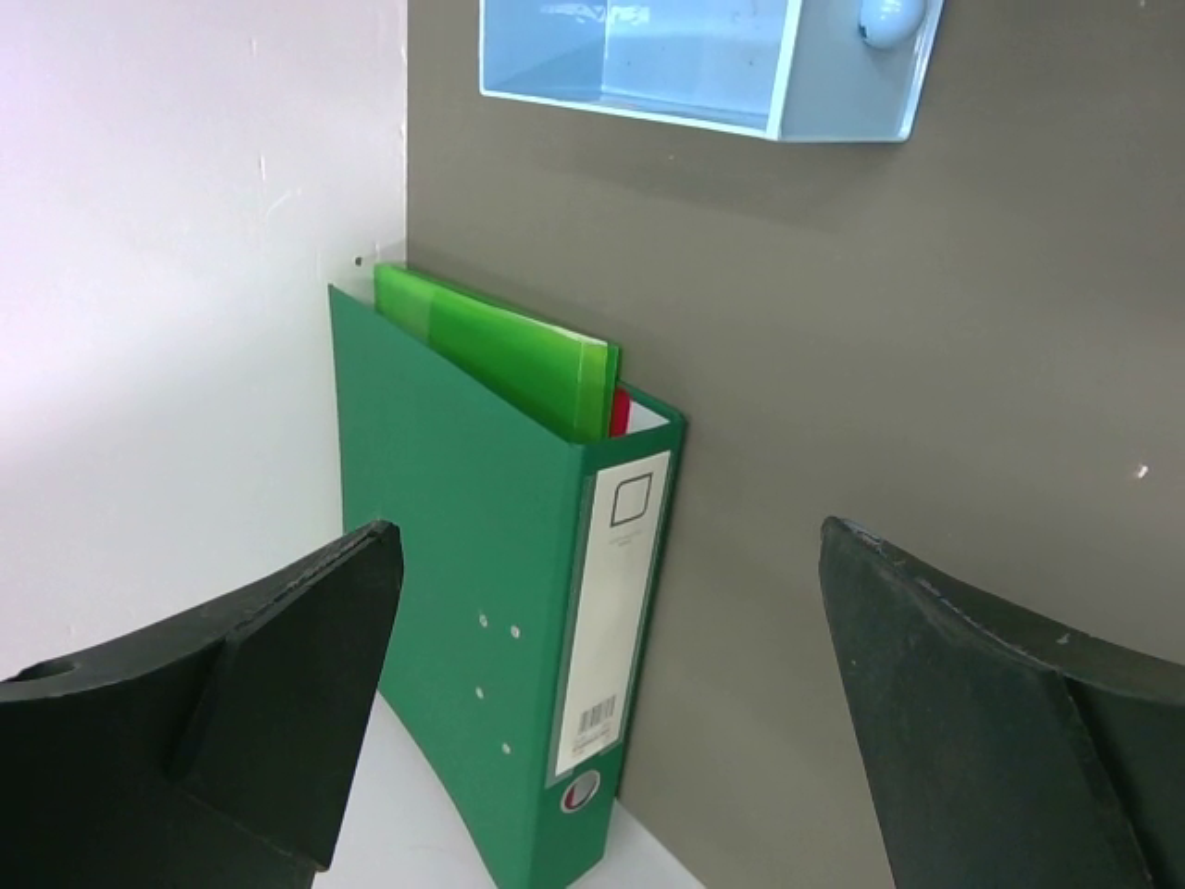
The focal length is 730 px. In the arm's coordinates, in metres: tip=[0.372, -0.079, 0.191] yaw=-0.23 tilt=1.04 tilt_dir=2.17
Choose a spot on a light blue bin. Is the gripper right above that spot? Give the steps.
Light blue bin: at (821, 73)
Spot straight below the gripper: (990, 423)
Error right in the picture ≈ -0.031 m
Error up in the picture ≈ 0.108 m
Picture right, in the arm's axes = (cos(yaw), sin(yaw)) = (cos(-0.23), sin(-0.23)) = (0.974, -0.228)
Picture up, in the arm's axes = (-sin(yaw), cos(yaw)) = (0.228, 0.974)
Move = error right · picture right + error up · picture up = -0.031 · (0.974, -0.228) + 0.108 · (0.228, 0.974) = (-0.006, 0.112) m
Target = tip + move = (0.372, -0.079) + (-0.006, 0.112) = (0.366, 0.033) m
Length of the move = √((-0.006)² + 0.112²) = 0.112 m
Lined up (within 0.02 m)? 0.112 ≥ 0.02, so no
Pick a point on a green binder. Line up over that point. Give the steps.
Green binder: at (532, 528)
Spot straight below the gripper: (990, 423)
Error right in the picture ≈ -0.166 m
Error up in the picture ≈ -0.068 m
Picture right, in the arm's axes = (cos(yaw), sin(yaw)) = (cos(-0.23), sin(-0.23)) = (0.974, -0.228)
Picture up, in the arm's axes = (-sin(yaw), cos(yaw)) = (0.228, 0.974)
Move = error right · picture right + error up · picture up = -0.166 · (0.974, -0.228) + (-0.068) · (0.228, 0.974) = (-0.177, -0.028) m
Target = tip + move = (0.372, -0.079) + (-0.177, -0.028) = (0.195, -0.107) m
Length of the move = √((-0.177)² + (-0.028)²) = 0.179 m
Lined up to begin with (within 0.02 m)? 0.179 ≥ 0.02, so no
